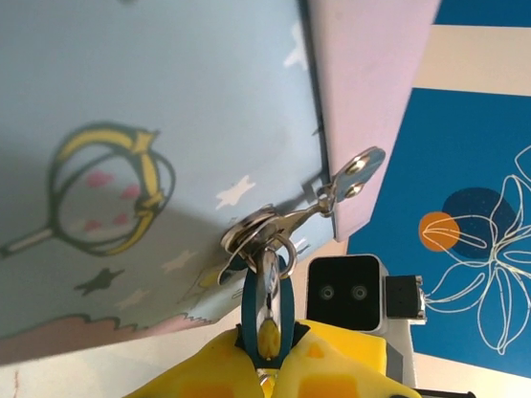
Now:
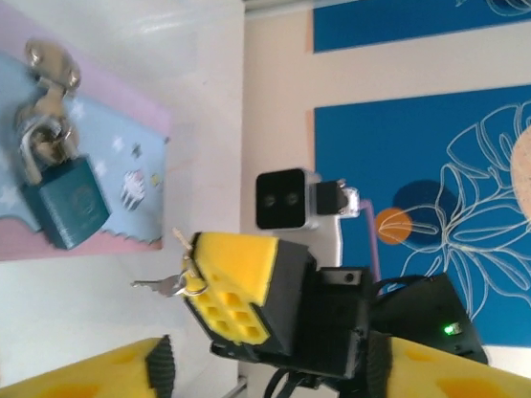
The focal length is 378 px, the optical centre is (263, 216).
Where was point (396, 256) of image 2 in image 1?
[437, 265]
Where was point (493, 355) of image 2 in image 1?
[521, 386]
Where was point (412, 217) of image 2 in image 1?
[462, 226]
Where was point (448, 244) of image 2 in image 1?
[496, 261]
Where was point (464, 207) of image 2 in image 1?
[521, 225]
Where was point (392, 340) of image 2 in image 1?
on the gripper
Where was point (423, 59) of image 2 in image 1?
[509, 53]
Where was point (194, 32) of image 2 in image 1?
out of view
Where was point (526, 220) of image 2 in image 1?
out of view
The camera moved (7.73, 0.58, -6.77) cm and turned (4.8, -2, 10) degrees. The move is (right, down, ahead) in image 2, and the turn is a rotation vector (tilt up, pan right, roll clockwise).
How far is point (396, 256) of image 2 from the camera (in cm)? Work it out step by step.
In image 1: (437, 265)
Lens distortion: small
With the camera's turn undone = (437, 265) rotated by (-4.8, 2, -10) degrees = (464, 265)
Shift in x = 464 − 396 = 68 px
Pixels from centre = 464 − 263 = 201 px
Depth = (focal length × move right − pixels from centre × move ahead) ÷ shift = (378 × 7.73 − 201 × (-6.77)) ÷ 68 = (2921.94 − (-1360.77)) ÷ 68 = 4282.71 ÷ 68 = 63.0 cm
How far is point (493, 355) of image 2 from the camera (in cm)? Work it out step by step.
In image 1: (521, 386)
Lens distortion: small
With the camera's turn undone = (521, 386) rotated by (-4.8, 2, -10) degrees = (582, 378)
Shift in x = 582 − 493 = 89 px
Pixels from centre = 582 − 263 = 319 px
Depth = (focal length × move right − pixels from centre × move ahead) ÷ shift = (378 × 7.73 − 319 × (-6.77)) ÷ 89 = (2921.94 − (-2159.63)) ÷ 89 = 5081.57 ÷ 89 = 57.1 cm
